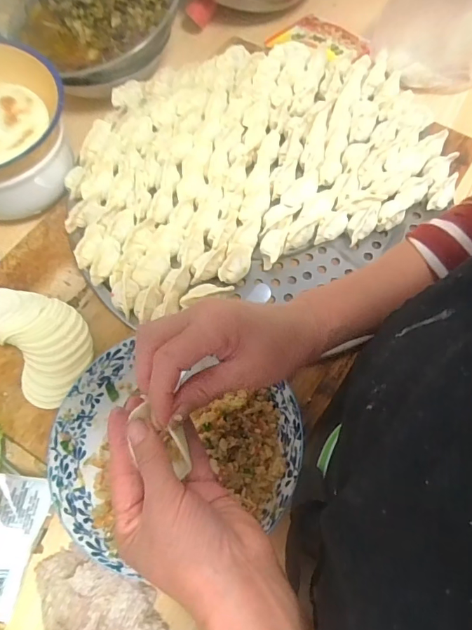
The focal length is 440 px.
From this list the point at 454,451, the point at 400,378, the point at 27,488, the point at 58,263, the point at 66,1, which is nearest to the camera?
the point at 454,451

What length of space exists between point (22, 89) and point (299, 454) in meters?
0.476

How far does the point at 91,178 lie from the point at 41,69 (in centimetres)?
12.2

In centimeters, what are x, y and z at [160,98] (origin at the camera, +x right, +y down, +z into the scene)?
(-8.7, -25.5, 55.7)

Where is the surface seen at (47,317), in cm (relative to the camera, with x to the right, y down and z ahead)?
(-17.3, 0.4, 42.5)

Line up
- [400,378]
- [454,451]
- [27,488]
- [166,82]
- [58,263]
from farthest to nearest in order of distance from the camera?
[166,82] > [58,263] > [27,488] > [400,378] > [454,451]

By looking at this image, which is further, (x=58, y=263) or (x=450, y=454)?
(x=58, y=263)

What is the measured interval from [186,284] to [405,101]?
0.342 meters

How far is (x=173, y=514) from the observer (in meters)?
0.234

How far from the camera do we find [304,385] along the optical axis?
406 millimetres

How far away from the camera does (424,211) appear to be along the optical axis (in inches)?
18.98

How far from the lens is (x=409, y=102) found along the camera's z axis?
523 millimetres

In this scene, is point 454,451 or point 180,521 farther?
point 180,521

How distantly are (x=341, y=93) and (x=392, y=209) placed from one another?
0.178 meters

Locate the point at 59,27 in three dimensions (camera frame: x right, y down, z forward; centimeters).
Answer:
(-22.4, -36.7, 62.2)

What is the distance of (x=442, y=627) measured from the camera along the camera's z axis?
0.464ft

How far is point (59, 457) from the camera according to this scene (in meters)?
0.362

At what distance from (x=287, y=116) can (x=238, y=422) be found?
37.1 centimetres

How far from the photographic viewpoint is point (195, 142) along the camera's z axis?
52.6 cm

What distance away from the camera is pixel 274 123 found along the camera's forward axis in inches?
20.93

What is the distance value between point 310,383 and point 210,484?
0.156m

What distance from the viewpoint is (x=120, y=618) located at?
339 millimetres

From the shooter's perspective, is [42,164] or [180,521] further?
[42,164]
